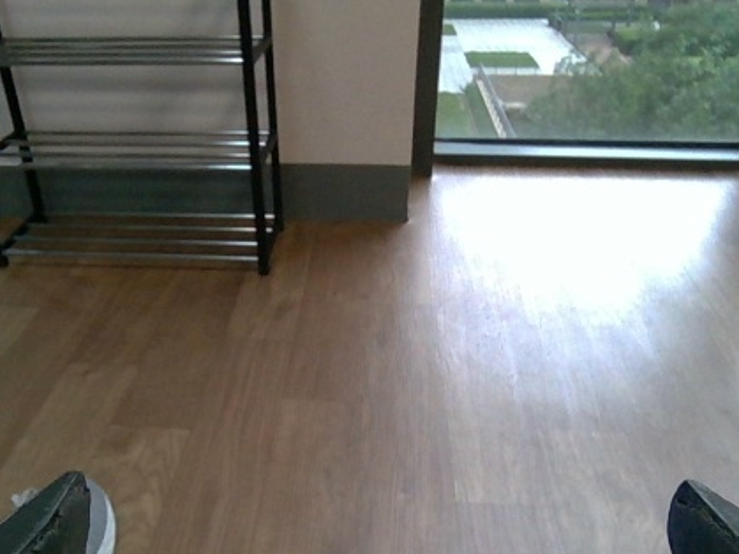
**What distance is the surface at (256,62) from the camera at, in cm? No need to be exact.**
124cm

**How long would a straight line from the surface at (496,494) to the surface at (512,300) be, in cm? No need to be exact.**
44cm

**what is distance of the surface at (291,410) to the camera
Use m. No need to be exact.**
0.87m

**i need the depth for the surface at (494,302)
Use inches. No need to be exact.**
45in

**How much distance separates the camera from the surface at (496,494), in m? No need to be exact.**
0.76m

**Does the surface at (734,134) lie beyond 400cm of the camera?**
nope

